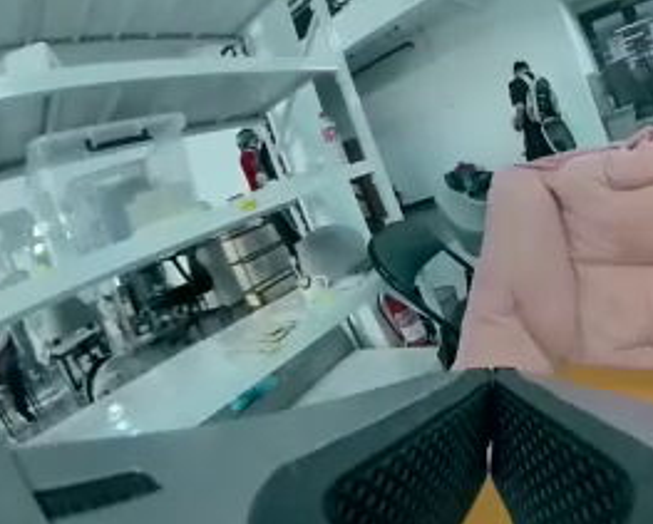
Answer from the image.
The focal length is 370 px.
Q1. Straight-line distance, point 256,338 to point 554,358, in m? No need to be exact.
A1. 1.0 m

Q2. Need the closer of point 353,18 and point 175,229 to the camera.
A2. point 175,229

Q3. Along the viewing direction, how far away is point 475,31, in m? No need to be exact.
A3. 4.0 m

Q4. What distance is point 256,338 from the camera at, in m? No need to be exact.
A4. 1.3 m

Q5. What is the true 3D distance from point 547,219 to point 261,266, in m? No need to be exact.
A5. 3.4 m

